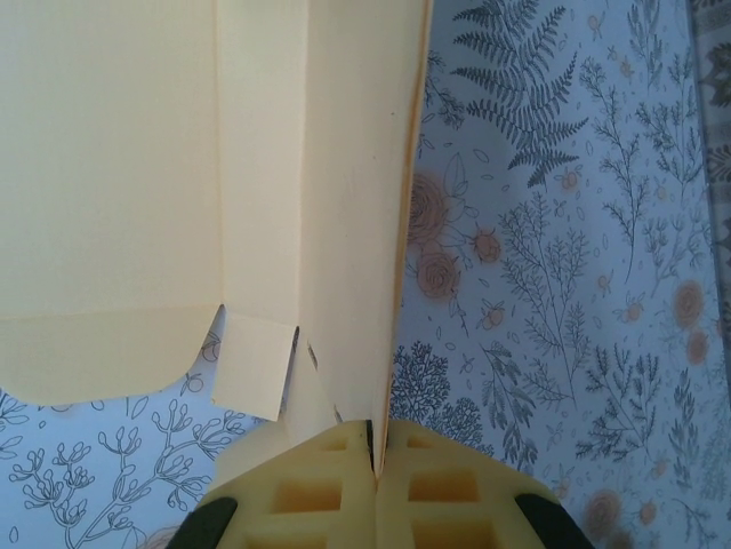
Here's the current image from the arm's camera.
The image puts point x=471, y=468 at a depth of 3 inches.
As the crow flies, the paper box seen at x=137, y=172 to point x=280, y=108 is 3 inches.
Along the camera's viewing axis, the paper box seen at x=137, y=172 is 8 inches out.
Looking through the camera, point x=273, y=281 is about 8 inches away.
